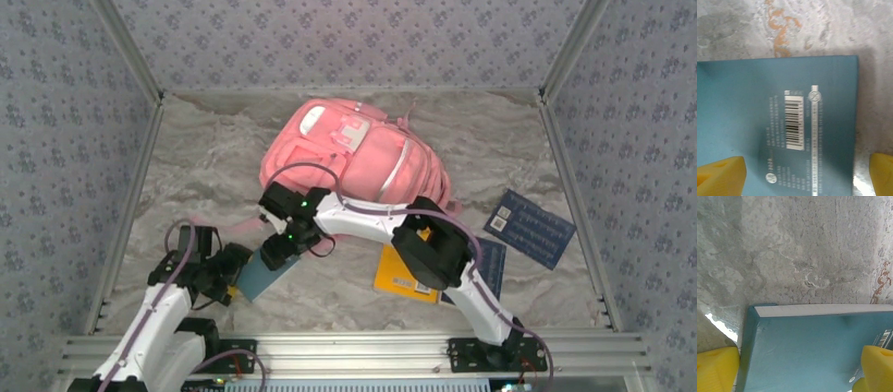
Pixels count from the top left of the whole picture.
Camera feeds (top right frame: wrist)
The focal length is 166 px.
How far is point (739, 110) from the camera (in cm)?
9.9
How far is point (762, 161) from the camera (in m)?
0.10
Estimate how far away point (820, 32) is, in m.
0.09
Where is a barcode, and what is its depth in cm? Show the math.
Location: (795, 121)
Edge pixels: (793, 95), (795, 149)
Size in pixels = √((795 − 793)² + (149 − 95)²) = 54 px
Physical size ≈ 3.1 cm
Distance = focal length × physical size ÷ size in pixels = 166 × 3.1 ÷ 54 = 9.5 cm
